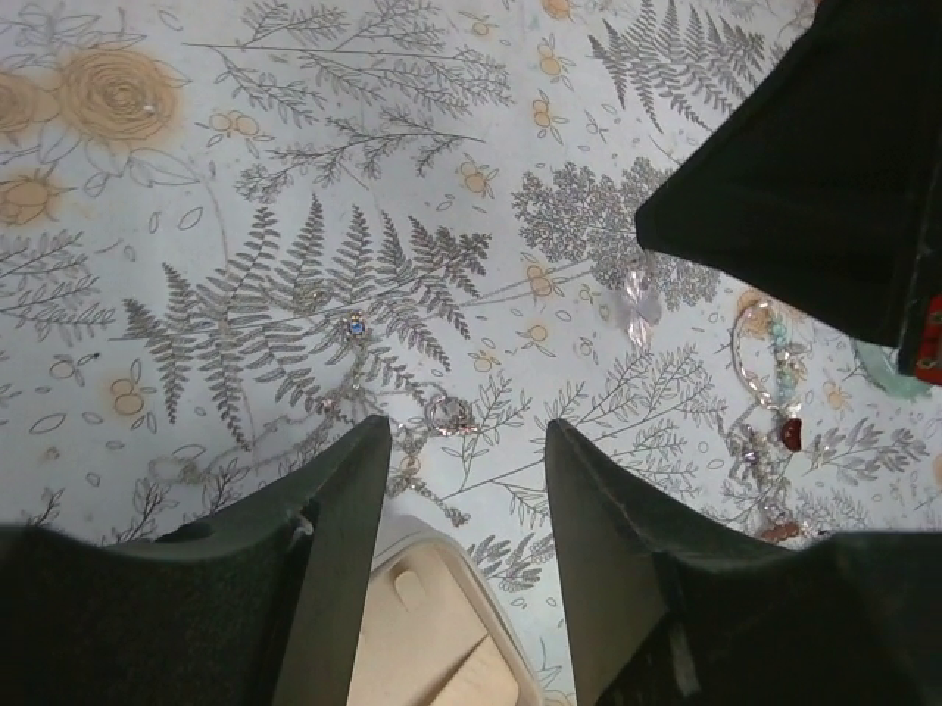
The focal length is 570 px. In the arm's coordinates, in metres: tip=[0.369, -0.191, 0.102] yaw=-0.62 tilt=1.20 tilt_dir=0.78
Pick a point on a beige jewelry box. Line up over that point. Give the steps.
Beige jewelry box: pixel (442, 633)
Where the gripper would land: (374, 466)
Offset right in the image ~ 0.018 m
Offset up in the image ~ -0.058 m
Image right, in the arm's axes = (cos(yaw), sin(yaw)) = (cos(-0.62), sin(-0.62)) = (0.814, -0.581)
Image up, in the arm's axes = (-sin(yaw), cos(yaw)) = (0.581, 0.814)
Move = offset right * image right + offset up * image up = 0.018 * (0.814, -0.581) + (-0.058) * (0.581, 0.814) = (-0.019, -0.058) m
Goal = tip + move = (0.369, -0.191) + (-0.019, -0.058) = (0.350, -0.249) m
Length of the move = sqrt((-0.019)**2 + (-0.058)**2) = 0.061 m
Lined up before the move (within 0.02 m)? 0.061 >= 0.02, so no
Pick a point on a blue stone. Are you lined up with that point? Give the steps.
Blue stone: pixel (355, 325)
Where the gripper would land: (374, 466)
Offset right in the image ~ -0.012 m
Offset up in the image ~ 0.058 m
Image right, in the arm's axes = (cos(yaw), sin(yaw)) = (cos(-0.62), sin(-0.62)) = (0.814, -0.581)
Image up, in the arm's axes = (-sin(yaw), cos(yaw)) = (0.581, 0.814)
Move = offset right * image right + offset up * image up = -0.012 * (0.814, -0.581) + 0.058 * (0.581, 0.814) = (0.024, 0.054) m
Goal = tip + move = (0.369, -0.191) + (0.024, 0.054) = (0.393, -0.137) m
Length of the move = sqrt(0.024**2 + 0.054**2) = 0.059 m
Lined up (within 0.02 m)? 0.059 >= 0.02, so no
